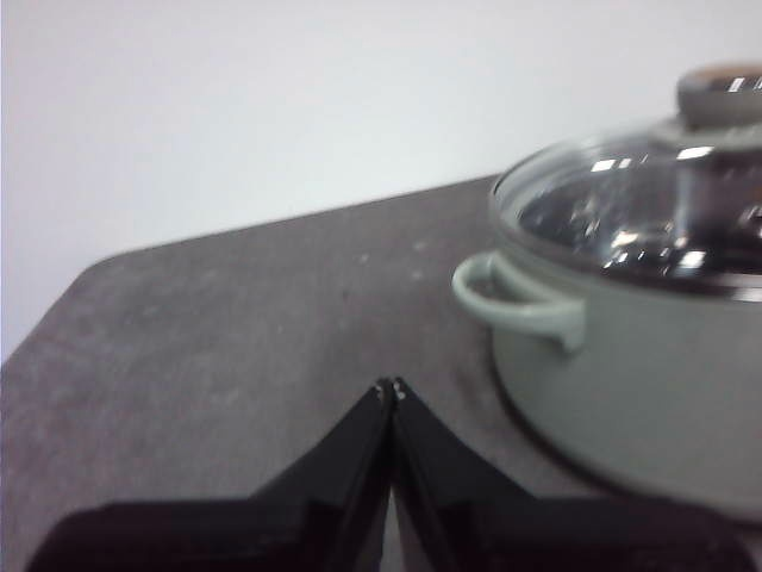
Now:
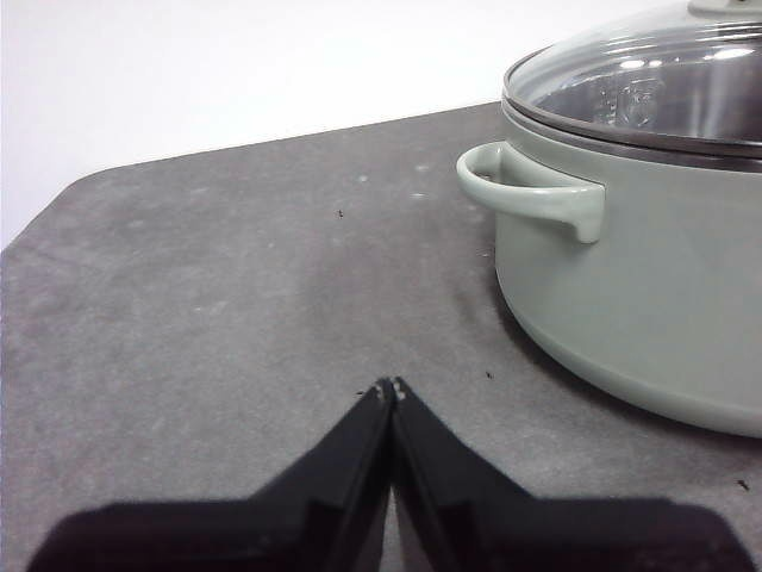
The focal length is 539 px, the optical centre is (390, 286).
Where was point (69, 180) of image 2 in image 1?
[83, 266]
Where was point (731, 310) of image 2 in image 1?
[703, 412]
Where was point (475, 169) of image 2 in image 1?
[469, 280]
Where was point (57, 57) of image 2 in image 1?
[74, 153]
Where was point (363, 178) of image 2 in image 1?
[365, 257]
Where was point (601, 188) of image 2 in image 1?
[581, 303]
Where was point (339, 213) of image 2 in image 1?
[344, 295]
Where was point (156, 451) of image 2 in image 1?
hidden
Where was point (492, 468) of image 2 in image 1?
on the gripper
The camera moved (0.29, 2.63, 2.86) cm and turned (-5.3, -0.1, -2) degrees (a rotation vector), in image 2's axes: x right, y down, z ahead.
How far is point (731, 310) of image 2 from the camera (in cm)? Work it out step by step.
In image 1: (703, 412)
Lens distortion: small
With the camera's turn undone = (703, 412) rotated by (5.3, 0.1, 2) degrees = (695, 371)
Shift in y = 371 - 310 = 61 px
Pixels from centre = 371 - 286 = 85 px
Depth = (focal length × move down - pixels from centre × move ahead) / shift = (539 × 2.63 - 85 × 2.86) / 61 = (1417.57 - 243.1) / 61 = 1174.47 / 61 = 19.3 cm
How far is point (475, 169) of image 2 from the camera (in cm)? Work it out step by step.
In image 1: (469, 280)
Lens distortion: small
With the camera's turn undone = (469, 280) rotated by (5.3, 0.1, 2) degrees = (471, 233)
Shift in y = 233 - 169 = 64 px
Pixels from centre = 233 - 286 = -53 px
Depth = (focal length × move down - pixels from centre × move ahead) / shift = (539 × 2.63 - (-53) × 2.86) / 64 = (1417.57 - (-151.58)) / 64 = 1569.15 / 64 = 24.5 cm
